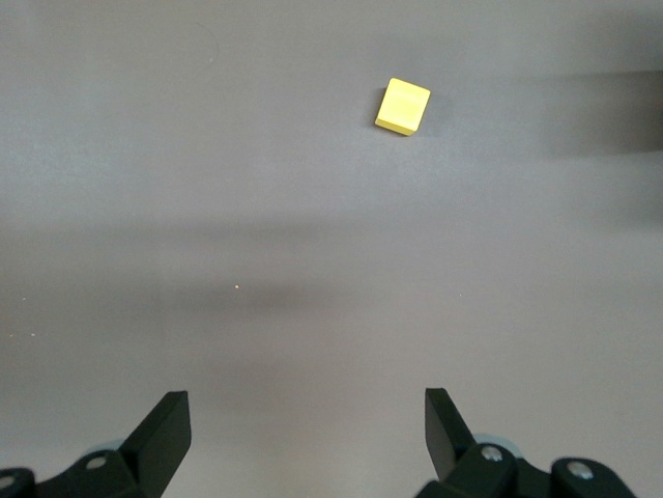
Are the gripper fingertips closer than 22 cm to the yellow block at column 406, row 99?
No.

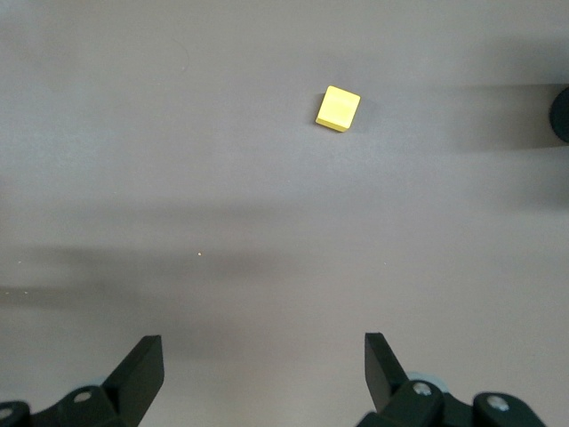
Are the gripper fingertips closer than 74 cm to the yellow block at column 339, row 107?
Yes.

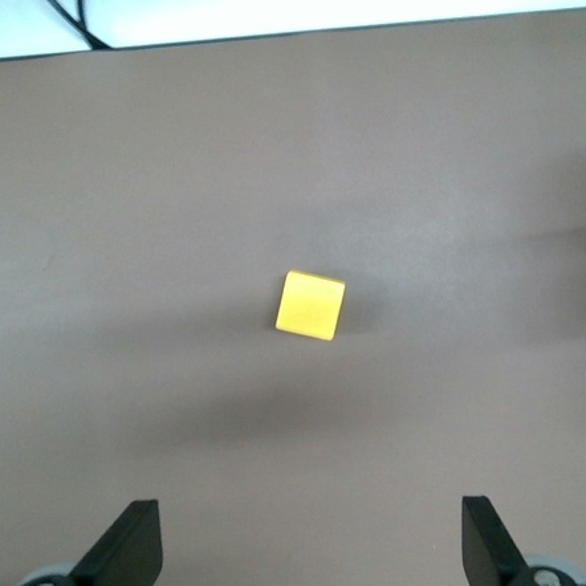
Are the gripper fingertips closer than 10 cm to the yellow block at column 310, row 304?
No.

